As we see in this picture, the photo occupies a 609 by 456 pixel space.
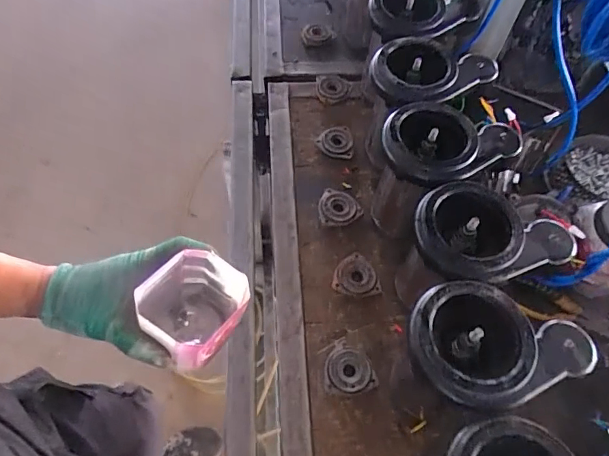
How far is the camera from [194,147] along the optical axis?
1.568 m

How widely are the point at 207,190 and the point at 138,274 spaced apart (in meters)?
1.275

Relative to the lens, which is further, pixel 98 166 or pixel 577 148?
pixel 98 166

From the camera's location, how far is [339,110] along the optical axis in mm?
787

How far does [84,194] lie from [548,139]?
62.45 inches

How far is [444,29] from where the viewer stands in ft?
2.177

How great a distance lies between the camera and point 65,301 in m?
0.397

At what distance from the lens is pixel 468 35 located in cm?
68.0

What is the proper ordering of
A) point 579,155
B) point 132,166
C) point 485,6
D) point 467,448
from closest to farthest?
point 467,448 → point 485,6 → point 579,155 → point 132,166

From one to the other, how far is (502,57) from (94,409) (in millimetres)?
869

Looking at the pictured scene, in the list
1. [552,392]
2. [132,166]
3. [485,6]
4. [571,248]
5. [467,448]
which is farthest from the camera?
[132,166]

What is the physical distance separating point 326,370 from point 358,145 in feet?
1.190

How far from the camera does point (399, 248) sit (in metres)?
0.681

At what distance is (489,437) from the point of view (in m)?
0.382

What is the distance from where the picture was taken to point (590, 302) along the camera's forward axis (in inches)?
26.04

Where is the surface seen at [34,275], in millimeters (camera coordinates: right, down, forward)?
(-238, 42, 403)

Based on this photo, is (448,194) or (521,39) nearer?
(448,194)

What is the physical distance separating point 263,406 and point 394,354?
2.058 ft

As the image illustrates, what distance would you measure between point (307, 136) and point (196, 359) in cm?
47.8

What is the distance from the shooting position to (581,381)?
58.9 cm

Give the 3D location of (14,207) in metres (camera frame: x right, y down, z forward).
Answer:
(-1.121, -0.081, 1.765)

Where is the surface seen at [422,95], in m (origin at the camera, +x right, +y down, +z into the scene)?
(0.154, -0.172, 0.596)
